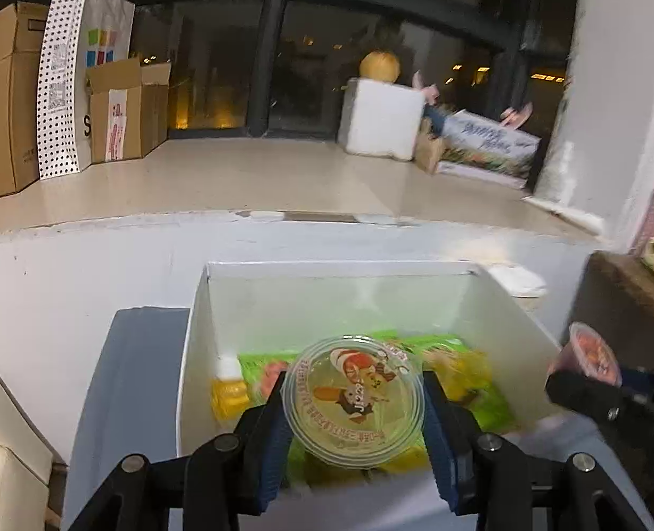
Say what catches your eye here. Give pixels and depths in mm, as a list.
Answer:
- open box [194,352]: 206 mm
- yellow jelly cup [354,398]: 99 mm

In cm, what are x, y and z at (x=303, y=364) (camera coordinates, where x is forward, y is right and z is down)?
(10.6, -0.8, 3.3)

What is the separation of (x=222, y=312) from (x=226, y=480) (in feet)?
0.82

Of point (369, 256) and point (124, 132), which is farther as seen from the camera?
point (124, 132)

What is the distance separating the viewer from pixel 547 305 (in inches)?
22.23

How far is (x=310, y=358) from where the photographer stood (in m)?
0.11

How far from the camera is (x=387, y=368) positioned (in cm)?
10.8

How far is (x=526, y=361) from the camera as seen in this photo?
25.7cm

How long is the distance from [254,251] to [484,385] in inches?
11.71

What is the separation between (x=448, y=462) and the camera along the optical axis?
0.222ft

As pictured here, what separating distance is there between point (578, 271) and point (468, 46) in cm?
74.5

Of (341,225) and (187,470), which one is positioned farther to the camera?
(341,225)

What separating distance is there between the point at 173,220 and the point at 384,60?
60.6 centimetres

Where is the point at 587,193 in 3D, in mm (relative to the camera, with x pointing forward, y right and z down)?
(577, 602, -187)

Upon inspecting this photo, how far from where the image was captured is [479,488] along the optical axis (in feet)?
0.19

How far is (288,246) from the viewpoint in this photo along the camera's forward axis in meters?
0.39

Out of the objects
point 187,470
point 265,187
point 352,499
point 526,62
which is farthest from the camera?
point 526,62

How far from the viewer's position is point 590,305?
1.948 ft
